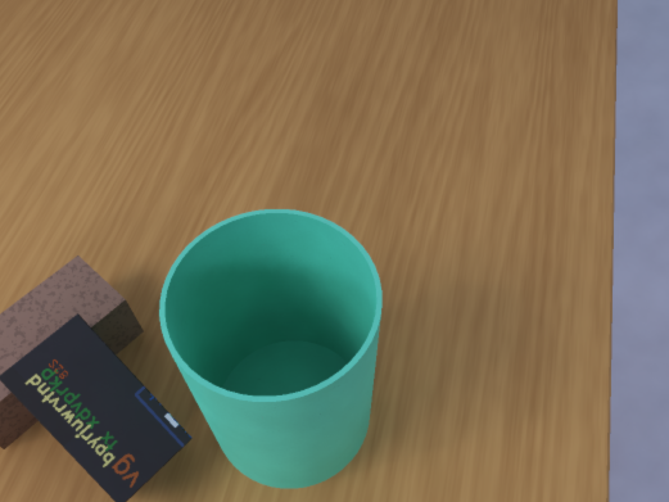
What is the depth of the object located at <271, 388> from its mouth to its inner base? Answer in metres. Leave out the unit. 0.12
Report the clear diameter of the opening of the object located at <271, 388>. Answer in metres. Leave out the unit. 0.08
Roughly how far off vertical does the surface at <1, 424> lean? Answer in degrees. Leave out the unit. 0
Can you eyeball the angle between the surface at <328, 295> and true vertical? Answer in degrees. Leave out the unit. 0
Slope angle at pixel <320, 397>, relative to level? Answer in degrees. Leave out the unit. 90
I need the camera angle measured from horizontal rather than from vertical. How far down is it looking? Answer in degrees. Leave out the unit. 55
